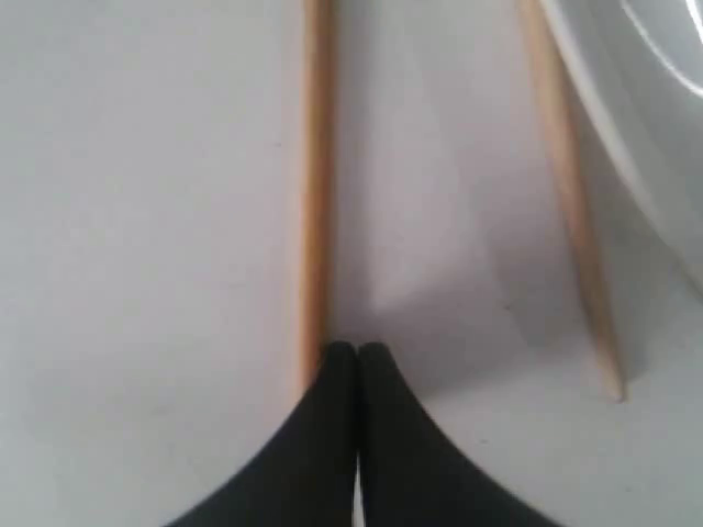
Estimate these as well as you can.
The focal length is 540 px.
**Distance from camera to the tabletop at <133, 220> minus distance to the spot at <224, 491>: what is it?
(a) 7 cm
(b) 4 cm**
b

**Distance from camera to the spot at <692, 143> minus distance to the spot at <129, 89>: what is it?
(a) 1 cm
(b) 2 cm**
b

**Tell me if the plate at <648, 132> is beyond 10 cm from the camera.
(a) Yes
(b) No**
a

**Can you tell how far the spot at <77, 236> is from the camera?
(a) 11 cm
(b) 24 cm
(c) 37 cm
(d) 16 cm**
a

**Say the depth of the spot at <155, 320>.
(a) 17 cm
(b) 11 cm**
b

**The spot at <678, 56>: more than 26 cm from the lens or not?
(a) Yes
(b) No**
b

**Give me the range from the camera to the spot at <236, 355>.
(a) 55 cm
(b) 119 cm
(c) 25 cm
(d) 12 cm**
d

